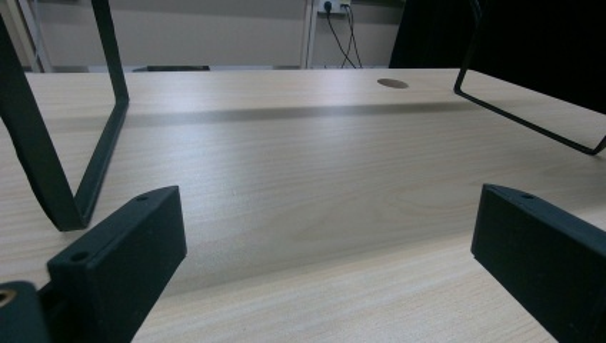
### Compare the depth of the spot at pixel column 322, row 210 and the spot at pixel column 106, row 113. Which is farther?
the spot at pixel column 106, row 113

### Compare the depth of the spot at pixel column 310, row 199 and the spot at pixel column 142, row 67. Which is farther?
the spot at pixel column 142, row 67

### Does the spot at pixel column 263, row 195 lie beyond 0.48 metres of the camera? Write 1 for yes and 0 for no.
0

